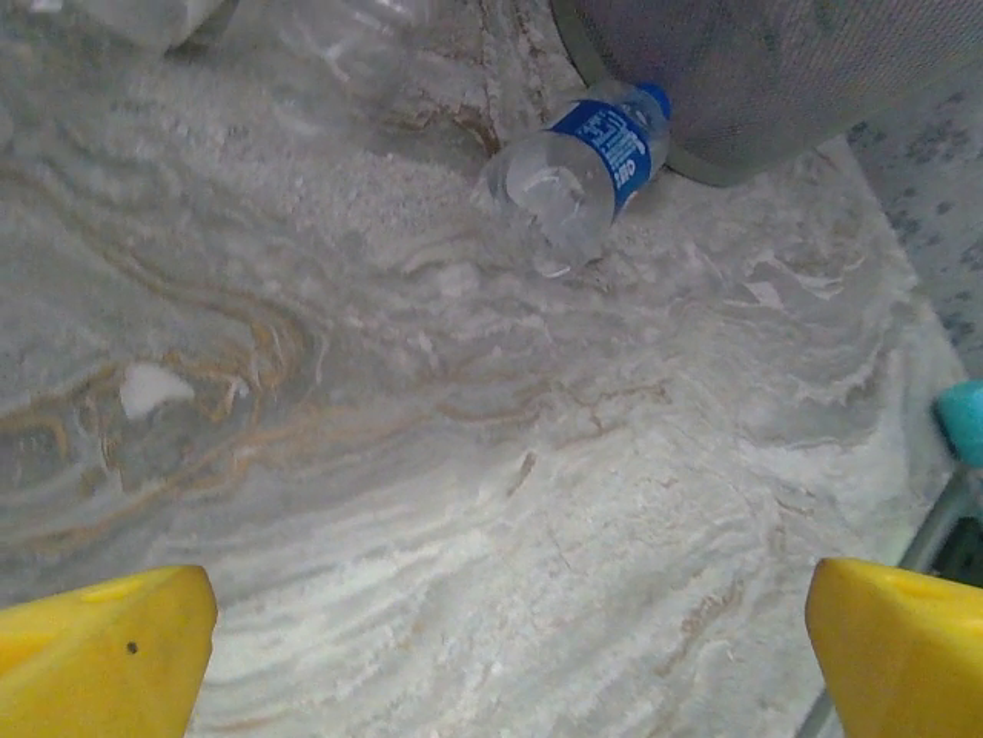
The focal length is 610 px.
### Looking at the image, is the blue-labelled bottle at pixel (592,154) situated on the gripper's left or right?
right

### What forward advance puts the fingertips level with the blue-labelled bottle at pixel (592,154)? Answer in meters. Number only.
0.205

